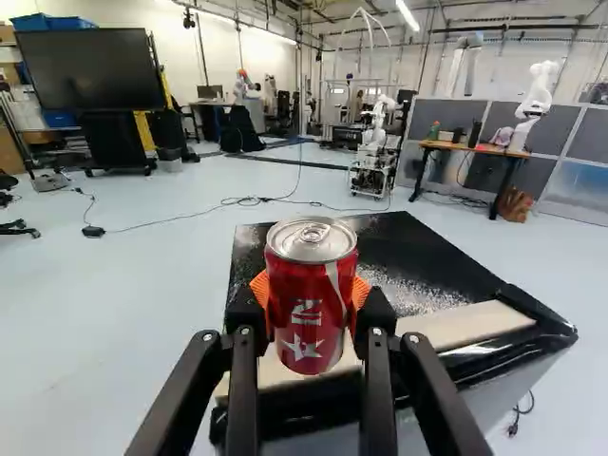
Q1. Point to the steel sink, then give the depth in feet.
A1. This image doesn't seem to have a steel sink in it.

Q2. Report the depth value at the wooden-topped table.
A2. Around 8.1 ft

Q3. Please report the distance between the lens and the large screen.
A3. Around 8.6 ft

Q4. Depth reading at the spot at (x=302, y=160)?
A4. Around 15.5 ft

